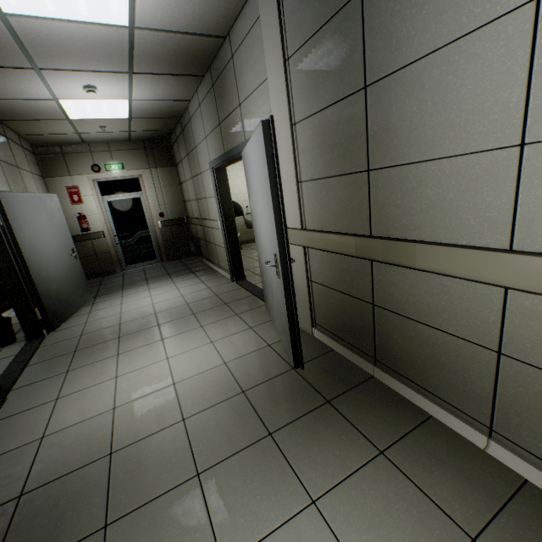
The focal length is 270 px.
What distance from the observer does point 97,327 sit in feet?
13.3

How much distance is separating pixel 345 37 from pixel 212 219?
4.05 metres

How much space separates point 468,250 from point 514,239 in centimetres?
18

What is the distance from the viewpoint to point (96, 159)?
22.2ft

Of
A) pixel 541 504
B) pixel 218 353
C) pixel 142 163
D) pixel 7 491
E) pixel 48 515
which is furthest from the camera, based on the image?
pixel 142 163

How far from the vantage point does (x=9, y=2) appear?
2.15m

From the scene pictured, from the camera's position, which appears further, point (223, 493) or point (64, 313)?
point (64, 313)

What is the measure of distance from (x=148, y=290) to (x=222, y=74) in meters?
4.00

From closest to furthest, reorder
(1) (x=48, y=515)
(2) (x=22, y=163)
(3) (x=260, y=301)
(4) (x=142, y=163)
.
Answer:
(1) (x=48, y=515)
(3) (x=260, y=301)
(2) (x=22, y=163)
(4) (x=142, y=163)

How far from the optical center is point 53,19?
95.6 inches

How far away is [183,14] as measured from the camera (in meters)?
2.59

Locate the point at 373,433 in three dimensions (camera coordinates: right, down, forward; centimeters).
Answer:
(66, 105, 176)

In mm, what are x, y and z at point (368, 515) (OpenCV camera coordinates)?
(482, 1204, 1335)

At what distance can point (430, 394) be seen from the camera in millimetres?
1815

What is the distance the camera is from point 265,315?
143 inches

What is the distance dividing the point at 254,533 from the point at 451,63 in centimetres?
242

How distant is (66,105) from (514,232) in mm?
5787

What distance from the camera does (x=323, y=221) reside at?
2.36 m

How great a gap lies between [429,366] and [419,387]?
22 centimetres

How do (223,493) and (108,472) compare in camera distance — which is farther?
(108,472)

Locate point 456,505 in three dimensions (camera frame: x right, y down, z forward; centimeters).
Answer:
(90, 115, 133)

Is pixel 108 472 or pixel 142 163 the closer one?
pixel 108 472

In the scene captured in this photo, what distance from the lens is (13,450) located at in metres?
2.04
